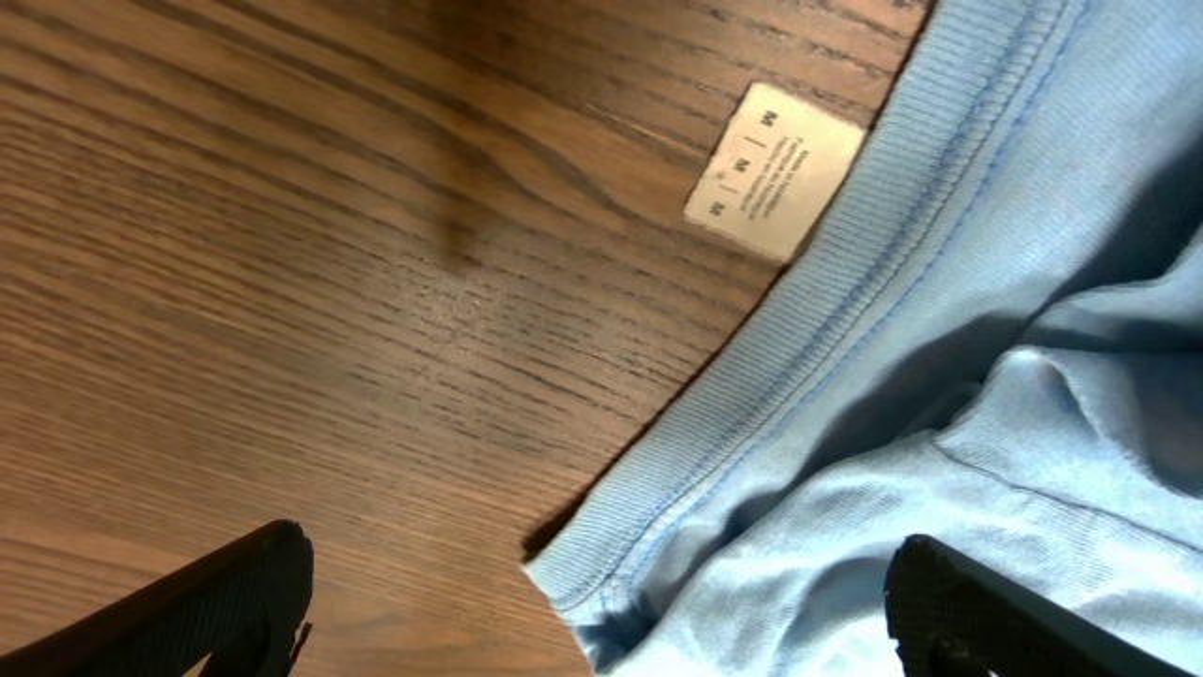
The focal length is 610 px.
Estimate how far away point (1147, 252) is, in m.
0.113
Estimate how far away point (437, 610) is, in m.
0.187
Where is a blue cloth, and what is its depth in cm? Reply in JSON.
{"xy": [950, 393], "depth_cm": 13.3}
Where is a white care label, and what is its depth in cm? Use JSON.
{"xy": [786, 149], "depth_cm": 10.6}
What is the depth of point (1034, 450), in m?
0.123
